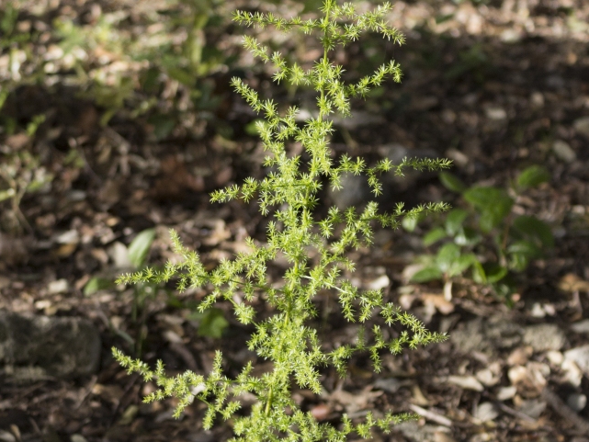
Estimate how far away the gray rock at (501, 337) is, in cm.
328.1
